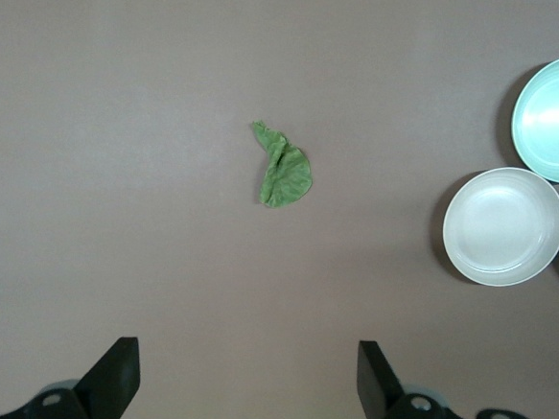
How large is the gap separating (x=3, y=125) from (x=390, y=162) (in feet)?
2.182

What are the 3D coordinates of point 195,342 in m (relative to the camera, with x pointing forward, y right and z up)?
(0.670, -0.154, -0.244)

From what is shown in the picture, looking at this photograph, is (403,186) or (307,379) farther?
(307,379)

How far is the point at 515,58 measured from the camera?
1.989 feet

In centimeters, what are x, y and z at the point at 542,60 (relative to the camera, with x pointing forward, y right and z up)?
(60.6, 42.1, 23.8)

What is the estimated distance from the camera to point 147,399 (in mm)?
685

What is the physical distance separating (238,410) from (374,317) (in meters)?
0.310

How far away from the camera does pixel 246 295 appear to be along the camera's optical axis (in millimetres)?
658

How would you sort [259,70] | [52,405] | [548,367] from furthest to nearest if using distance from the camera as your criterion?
[548,367] > [259,70] > [52,405]

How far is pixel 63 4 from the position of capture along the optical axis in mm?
605

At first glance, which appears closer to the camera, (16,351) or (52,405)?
(52,405)

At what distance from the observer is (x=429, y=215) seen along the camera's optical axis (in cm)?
63.7

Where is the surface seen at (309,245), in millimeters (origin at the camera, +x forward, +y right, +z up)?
(647, 51, -64)

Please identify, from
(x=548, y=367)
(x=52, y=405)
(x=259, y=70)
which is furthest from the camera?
(x=548, y=367)

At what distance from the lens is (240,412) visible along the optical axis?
0.684m

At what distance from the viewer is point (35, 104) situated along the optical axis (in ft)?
2.047

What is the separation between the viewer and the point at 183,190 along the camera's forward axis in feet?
2.095

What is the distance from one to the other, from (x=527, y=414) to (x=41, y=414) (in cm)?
84.2

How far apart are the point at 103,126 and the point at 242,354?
47.0cm

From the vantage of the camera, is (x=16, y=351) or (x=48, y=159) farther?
(x=16, y=351)

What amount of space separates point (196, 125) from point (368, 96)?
0.952 ft

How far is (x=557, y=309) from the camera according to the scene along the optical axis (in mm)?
652

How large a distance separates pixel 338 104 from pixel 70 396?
58.4 centimetres
